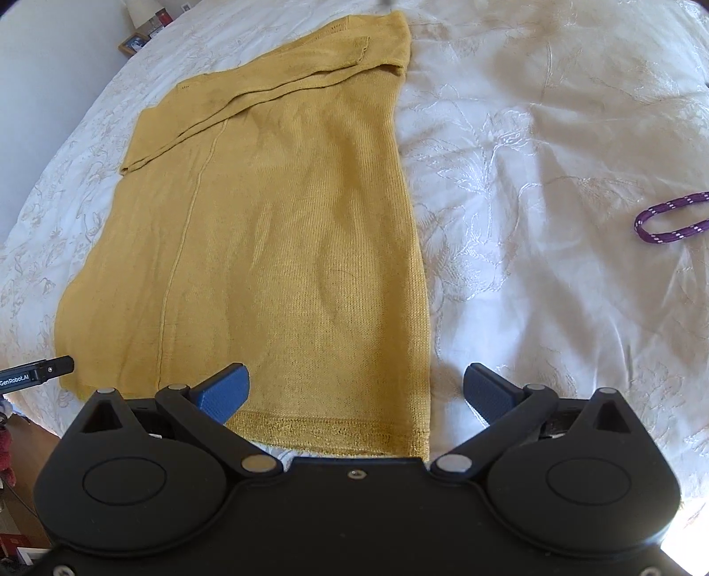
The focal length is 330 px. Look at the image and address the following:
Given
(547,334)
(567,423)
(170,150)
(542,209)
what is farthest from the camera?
(170,150)

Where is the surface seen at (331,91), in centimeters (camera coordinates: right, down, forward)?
(-2.7, -19.3, 27.6)

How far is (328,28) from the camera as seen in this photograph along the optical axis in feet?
1.102

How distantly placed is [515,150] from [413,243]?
102 millimetres

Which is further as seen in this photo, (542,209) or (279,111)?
(279,111)

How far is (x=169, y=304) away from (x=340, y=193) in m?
0.152

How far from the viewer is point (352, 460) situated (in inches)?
2.27

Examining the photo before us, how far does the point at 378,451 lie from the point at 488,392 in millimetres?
72

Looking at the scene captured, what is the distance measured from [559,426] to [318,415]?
12.0 centimetres

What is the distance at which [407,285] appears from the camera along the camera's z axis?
16.9 cm

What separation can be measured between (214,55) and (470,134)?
533mm

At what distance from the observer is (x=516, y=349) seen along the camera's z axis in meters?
0.150

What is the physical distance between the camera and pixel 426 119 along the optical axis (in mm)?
214

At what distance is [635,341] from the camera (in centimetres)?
11.6

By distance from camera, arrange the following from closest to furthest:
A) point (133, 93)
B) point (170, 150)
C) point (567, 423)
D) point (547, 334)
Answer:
point (567, 423)
point (547, 334)
point (170, 150)
point (133, 93)

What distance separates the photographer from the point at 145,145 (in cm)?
37.3

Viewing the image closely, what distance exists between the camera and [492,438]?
2.54 inches

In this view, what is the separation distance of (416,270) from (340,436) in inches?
3.75

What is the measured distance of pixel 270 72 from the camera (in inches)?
12.83

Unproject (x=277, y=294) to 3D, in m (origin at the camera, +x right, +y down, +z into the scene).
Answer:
(-0.048, 0.001, 0.190)

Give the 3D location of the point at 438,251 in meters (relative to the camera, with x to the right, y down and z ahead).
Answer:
(0.042, -0.022, 0.172)

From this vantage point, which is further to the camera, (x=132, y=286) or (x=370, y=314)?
(x=132, y=286)

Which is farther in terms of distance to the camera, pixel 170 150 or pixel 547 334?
pixel 170 150
